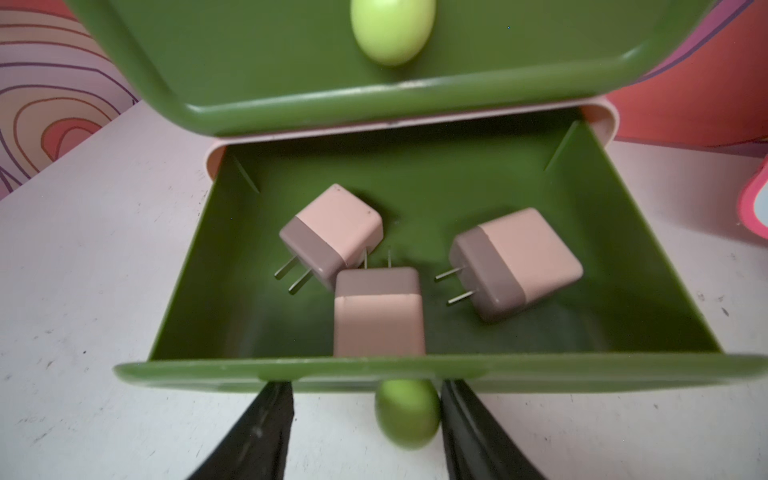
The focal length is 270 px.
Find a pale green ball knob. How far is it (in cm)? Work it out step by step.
Pixel: (390, 24)
Edges: (353, 33), (430, 33)
Size in pixels = 430 - 353 = 77 px
True size ≈ 2.3 cm
Distance from the camera = focal length * true size / size in pixels = 270 * 2.3 / 77 = 8.1 cm
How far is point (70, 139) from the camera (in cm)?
45.6
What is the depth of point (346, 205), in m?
0.147
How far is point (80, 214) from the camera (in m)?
0.333
